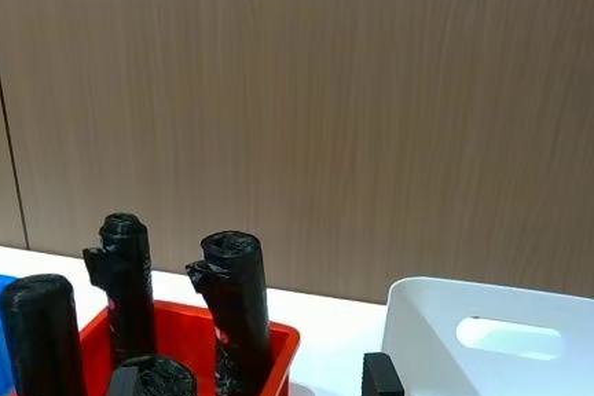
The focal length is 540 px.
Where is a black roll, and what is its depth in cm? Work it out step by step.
Position in the image: (39, 315)
Edge pixels: (17, 390), (84, 380)
Apparent span = √((84 − 17)² + (390 − 380)²) = 68 px
Physical span ≈ 4.1 cm
Depth = focal length × physical span / apparent span = 540 × 4.1 / 68 = 32.6 cm
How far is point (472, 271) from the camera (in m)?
0.585
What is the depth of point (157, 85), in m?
0.616
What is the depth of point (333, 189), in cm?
59.7
